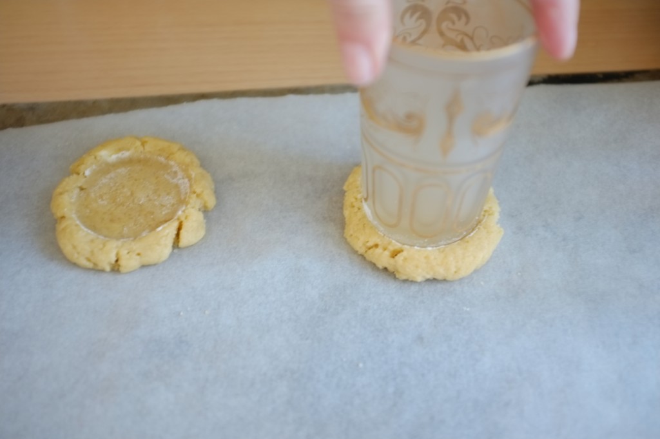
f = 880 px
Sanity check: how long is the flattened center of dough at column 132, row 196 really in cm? 4.9 cm.
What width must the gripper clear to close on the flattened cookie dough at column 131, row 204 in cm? 6.8 cm.
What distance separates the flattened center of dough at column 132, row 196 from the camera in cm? 36.8 cm.
